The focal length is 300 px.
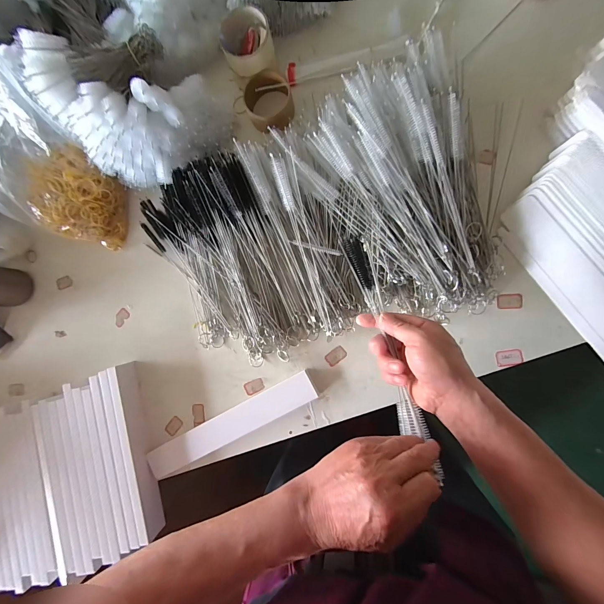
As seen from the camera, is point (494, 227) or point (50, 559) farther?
point (50, 559)

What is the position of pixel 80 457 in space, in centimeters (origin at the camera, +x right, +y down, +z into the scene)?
(-40.4, 28.2, 53.9)

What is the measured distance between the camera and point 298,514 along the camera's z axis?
276 mm

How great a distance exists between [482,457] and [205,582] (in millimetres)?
276

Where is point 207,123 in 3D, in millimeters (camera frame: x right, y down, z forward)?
(-156, -292, 489)

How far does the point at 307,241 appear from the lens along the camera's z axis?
1.601ft

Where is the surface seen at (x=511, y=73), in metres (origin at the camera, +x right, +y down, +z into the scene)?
(0.323, -0.354, 0.472)

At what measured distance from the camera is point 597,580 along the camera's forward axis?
0.236 m

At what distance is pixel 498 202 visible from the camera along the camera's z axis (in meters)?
0.474

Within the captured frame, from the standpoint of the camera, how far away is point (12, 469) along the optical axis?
1.843 ft

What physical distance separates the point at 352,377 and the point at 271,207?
1.034 ft

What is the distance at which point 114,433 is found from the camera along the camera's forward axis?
52.4cm

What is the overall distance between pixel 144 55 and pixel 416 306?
580 mm

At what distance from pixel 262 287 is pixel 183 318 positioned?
169 mm

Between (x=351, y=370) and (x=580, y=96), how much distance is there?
49.8 cm

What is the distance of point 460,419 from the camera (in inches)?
11.64

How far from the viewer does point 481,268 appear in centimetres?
46.6

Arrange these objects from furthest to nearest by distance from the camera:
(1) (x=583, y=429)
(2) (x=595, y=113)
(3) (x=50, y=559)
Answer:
1. (1) (x=583, y=429)
2. (3) (x=50, y=559)
3. (2) (x=595, y=113)

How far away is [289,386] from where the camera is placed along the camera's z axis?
0.521 m

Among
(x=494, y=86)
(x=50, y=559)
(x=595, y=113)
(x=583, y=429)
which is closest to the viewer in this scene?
(x=595, y=113)

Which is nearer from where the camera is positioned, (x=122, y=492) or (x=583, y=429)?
(x=122, y=492)

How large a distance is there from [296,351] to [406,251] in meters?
0.247

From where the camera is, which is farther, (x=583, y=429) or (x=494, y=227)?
(x=583, y=429)
